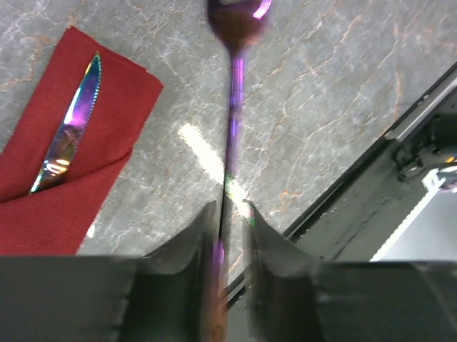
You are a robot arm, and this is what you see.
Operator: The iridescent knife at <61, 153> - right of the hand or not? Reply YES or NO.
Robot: NO
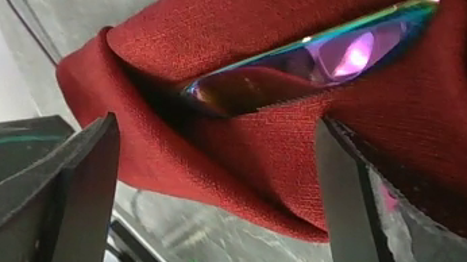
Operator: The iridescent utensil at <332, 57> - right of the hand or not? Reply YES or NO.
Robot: YES
